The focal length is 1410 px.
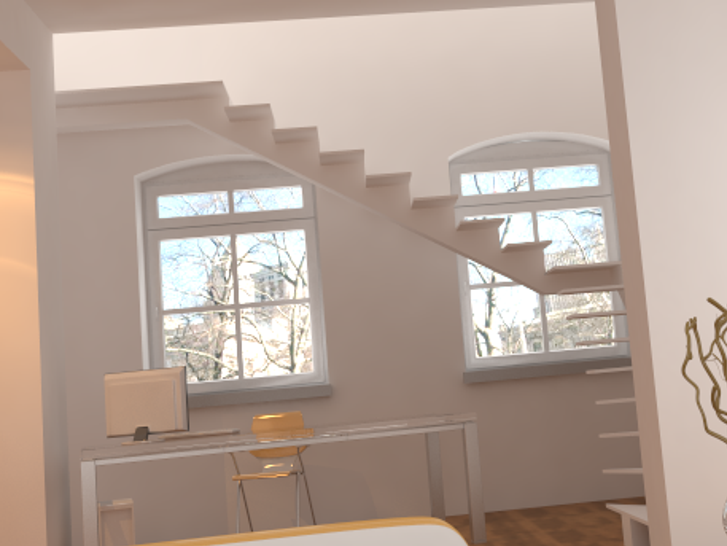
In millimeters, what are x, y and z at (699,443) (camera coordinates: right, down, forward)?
(1527, 777, 6395)

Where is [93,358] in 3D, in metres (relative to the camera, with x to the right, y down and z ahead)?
(-1.90, 0.60, 10.36)

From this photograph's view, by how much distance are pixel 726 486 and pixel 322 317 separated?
4819 millimetres

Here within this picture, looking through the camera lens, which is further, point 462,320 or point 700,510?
point 462,320

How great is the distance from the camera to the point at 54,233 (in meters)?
9.05

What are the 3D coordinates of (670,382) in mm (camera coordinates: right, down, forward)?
(1404, 505, 6419)

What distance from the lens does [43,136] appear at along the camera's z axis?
8873mm

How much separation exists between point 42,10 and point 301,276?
4.35m

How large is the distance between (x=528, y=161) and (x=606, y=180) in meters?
0.63

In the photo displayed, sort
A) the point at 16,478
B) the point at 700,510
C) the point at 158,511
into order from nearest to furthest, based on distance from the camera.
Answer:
the point at 700,510 → the point at 16,478 → the point at 158,511

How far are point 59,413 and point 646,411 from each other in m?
3.88

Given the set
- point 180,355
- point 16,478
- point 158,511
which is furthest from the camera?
point 180,355

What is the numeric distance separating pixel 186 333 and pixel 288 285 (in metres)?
0.95

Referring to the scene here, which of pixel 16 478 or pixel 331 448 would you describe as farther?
pixel 331 448

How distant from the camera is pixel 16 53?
27.1 ft

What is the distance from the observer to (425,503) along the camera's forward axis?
1028 cm

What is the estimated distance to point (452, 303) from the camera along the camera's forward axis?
10399mm

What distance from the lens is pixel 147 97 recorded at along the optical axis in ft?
31.8

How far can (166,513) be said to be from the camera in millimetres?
10276

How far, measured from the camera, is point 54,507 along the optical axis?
8.63 m

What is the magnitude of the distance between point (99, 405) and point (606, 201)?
4033mm

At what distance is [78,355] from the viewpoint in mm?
10371

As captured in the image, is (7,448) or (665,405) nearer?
(665,405)
